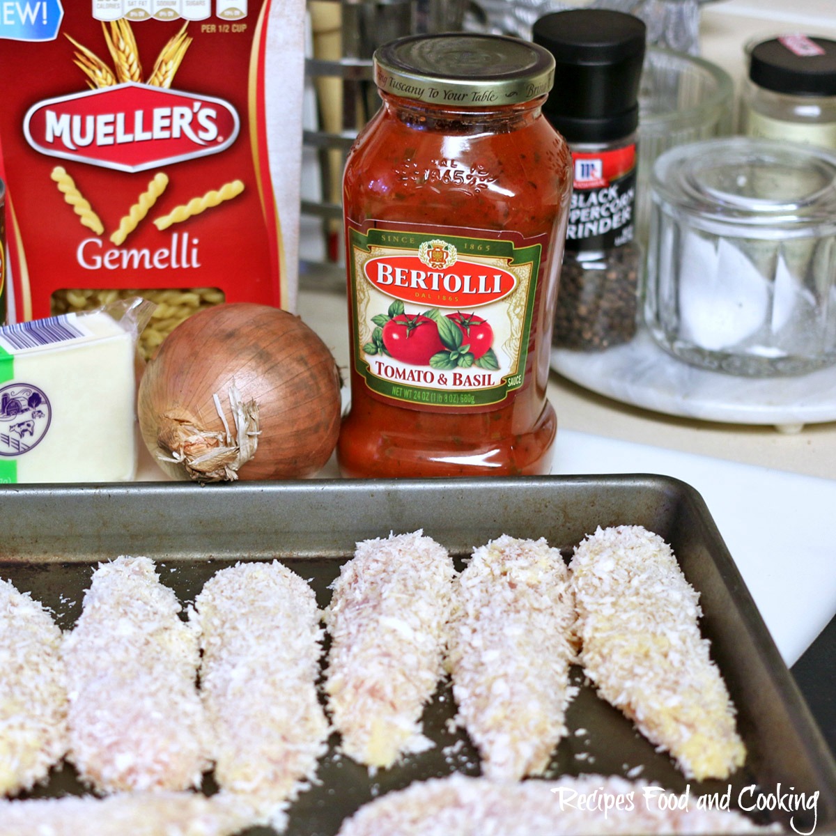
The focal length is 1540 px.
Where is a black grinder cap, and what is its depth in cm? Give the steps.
Location: (593, 72)
Edges: (589, 8), (598, 142)
Apparent span = √((598 - 589)² + (142 - 8)²) = 134 px
True span ≈ 5.9 cm
Distance = focal length × true span / apparent span = 1540 × 5.9 / 134 = 67.8 cm
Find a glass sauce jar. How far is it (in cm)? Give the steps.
Location: (454, 260)
Edges: (440, 475), (467, 33)
Apparent span = √((467 - 440)² + (475 - 33)²) = 443 px
True span ≈ 17.3 cm
Distance = focal length × true span / apparent span = 1540 × 17.3 / 443 = 60.1 cm
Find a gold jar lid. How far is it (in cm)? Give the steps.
Location: (463, 70)
Edges: (375, 67), (553, 72)
Apparent span = √((553 - 375)² + (72 - 67)²) = 178 px
True span ≈ 6.7 cm
Distance = focal length × true span / apparent span = 1540 × 6.7 / 178 = 58.0 cm
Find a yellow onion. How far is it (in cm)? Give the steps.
Location: (241, 396)
Edges: (137, 405), (339, 386)
Apparent span = √((339 - 137)² + (405 - 386)²) = 203 px
True span ≈ 8.2 cm
Distance = focal length × true span / apparent span = 1540 × 8.2 / 203 = 62.2 cm
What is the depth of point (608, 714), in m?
0.554
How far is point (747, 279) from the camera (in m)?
0.719
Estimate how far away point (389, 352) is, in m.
0.623
